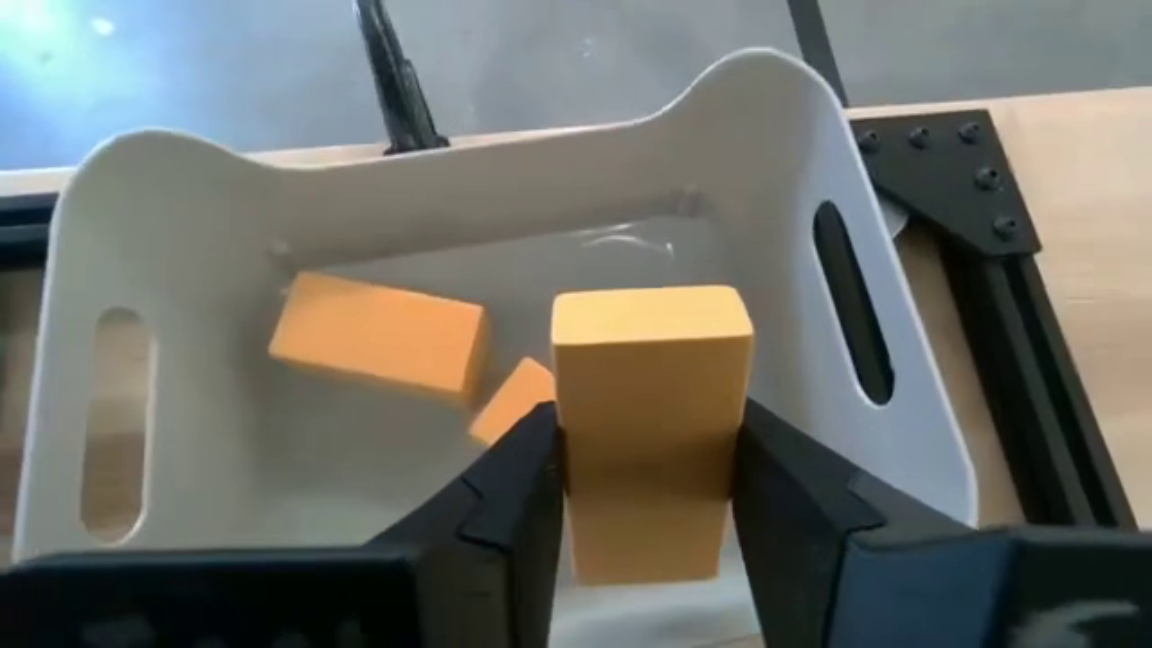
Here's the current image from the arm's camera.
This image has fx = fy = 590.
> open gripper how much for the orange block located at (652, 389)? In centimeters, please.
2.7 cm
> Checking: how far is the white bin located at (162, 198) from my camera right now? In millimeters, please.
160 mm
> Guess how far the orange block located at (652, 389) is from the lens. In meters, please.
0.085 m
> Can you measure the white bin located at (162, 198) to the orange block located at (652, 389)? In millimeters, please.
154 mm
